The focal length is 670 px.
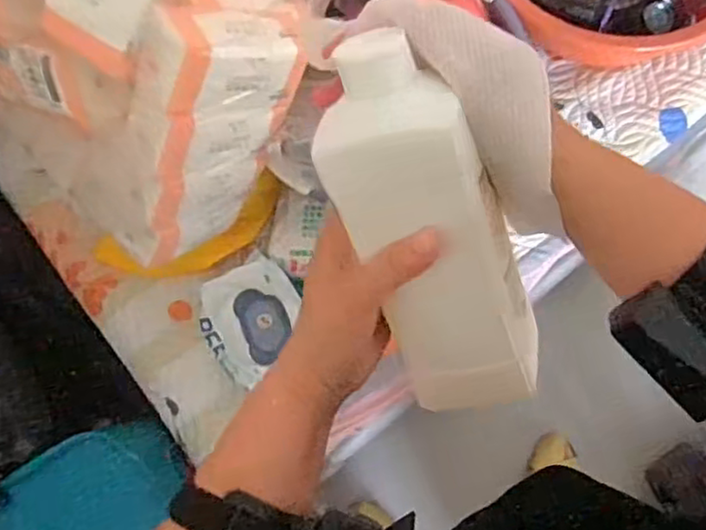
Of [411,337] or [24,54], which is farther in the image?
[24,54]

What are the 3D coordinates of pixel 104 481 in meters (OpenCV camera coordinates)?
(-0.335, 0.299, 1.017)

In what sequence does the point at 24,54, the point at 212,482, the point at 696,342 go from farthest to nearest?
the point at 24,54, the point at 212,482, the point at 696,342

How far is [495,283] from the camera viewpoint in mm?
383

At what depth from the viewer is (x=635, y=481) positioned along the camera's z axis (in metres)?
1.264

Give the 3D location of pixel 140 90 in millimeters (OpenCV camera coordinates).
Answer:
(-213, -182, 732)

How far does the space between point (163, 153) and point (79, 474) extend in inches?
19.18

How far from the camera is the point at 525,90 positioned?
0.326 metres

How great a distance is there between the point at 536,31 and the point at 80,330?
33.17 inches

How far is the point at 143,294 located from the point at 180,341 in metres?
0.086

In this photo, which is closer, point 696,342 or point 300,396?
point 696,342

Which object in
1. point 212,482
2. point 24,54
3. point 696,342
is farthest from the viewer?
point 24,54

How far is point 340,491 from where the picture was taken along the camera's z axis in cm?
147.5

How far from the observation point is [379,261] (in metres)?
0.374

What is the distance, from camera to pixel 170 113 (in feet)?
2.441

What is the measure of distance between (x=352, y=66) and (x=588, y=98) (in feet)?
2.557

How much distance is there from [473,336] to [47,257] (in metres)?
0.887

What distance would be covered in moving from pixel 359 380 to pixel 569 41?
0.819 meters

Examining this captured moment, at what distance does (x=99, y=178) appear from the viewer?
0.869 m

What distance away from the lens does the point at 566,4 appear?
0.917m

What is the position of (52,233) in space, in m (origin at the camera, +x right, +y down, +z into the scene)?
(-0.453, -0.052, 1.125)

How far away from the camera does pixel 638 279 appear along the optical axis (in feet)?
1.170
